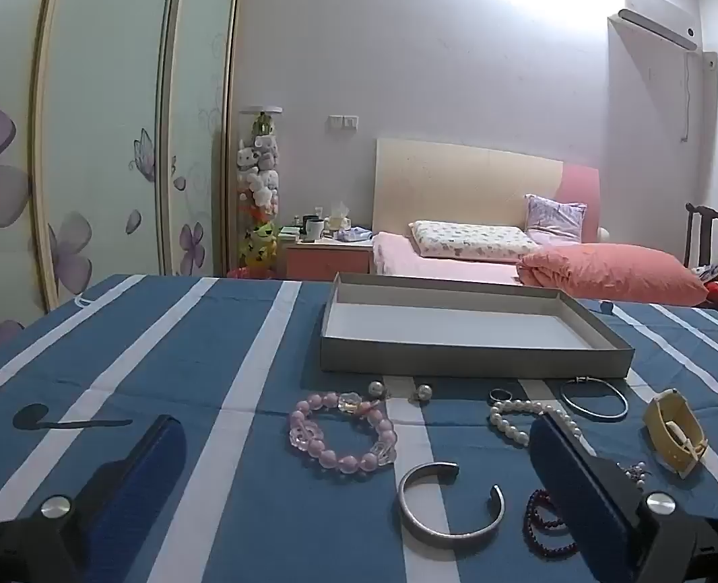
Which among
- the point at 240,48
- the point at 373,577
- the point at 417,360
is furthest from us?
the point at 240,48

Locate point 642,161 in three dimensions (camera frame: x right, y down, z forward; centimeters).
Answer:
(200.7, -93.9, 233.6)

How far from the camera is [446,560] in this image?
0.603 ft

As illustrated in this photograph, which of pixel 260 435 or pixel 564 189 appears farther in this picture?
pixel 564 189

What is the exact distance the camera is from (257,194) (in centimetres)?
217.8

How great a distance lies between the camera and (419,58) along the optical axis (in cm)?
215.9

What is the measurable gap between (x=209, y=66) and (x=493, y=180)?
1721 mm

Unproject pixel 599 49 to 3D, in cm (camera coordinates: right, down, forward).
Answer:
(162.1, -165.9, 210.5)

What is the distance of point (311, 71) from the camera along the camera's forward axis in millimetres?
2170

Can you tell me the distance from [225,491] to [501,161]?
244.4cm

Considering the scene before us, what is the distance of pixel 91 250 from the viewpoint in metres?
1.067

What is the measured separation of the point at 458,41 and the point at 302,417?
252.0cm

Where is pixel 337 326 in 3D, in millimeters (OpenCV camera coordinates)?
(-24, 39, 470)

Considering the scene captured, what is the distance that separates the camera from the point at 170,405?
300mm

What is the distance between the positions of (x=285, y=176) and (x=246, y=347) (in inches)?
82.79

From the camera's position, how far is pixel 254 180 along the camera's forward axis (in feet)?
7.070

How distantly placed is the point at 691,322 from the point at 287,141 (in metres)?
2.210

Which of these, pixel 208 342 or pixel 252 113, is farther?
pixel 252 113

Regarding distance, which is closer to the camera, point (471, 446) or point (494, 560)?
point (494, 560)

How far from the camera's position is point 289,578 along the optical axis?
0.169 m

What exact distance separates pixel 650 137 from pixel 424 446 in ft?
10.217

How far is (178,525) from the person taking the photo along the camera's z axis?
190 mm

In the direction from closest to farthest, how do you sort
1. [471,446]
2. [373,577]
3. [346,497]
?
[373,577] < [346,497] < [471,446]
